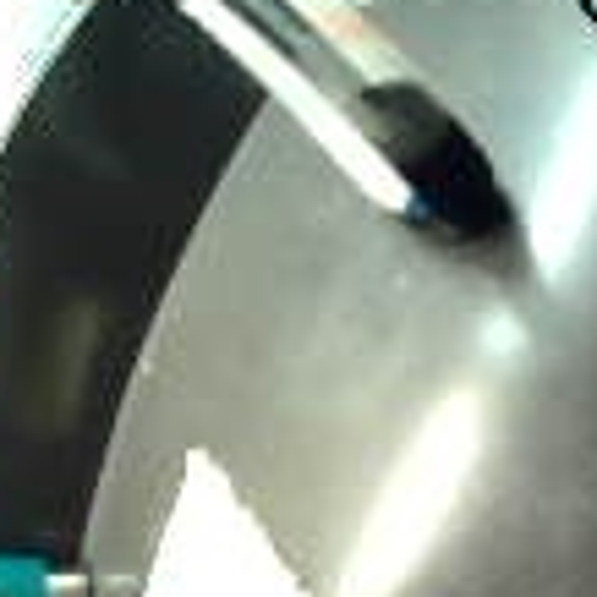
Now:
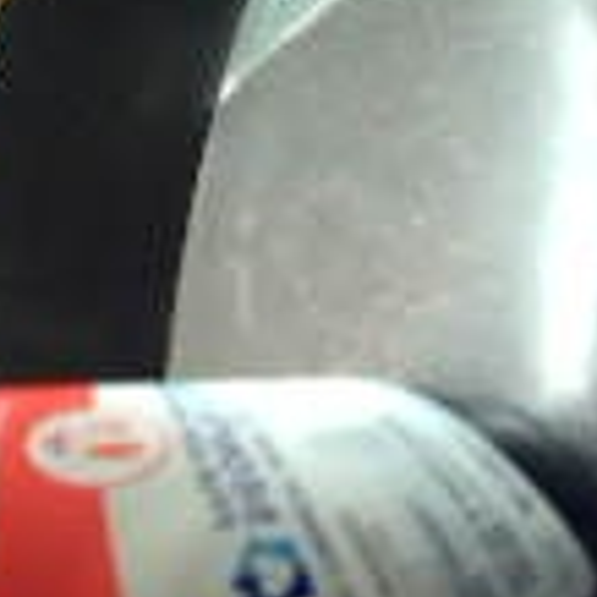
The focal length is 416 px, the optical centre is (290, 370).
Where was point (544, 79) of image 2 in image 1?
[536, 49]
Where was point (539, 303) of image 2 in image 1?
[502, 120]
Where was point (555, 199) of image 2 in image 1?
[521, 88]
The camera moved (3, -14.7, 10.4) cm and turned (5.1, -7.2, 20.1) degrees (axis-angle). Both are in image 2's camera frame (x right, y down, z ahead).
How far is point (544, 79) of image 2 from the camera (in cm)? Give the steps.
In image 1: (536, 49)
Lens distortion: too large to triangulate
Estimated depth ≈ 8.8 cm
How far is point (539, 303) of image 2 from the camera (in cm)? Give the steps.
In image 1: (502, 120)
Lens distortion: too large to triangulate
Estimated depth ≈ 9.4 cm
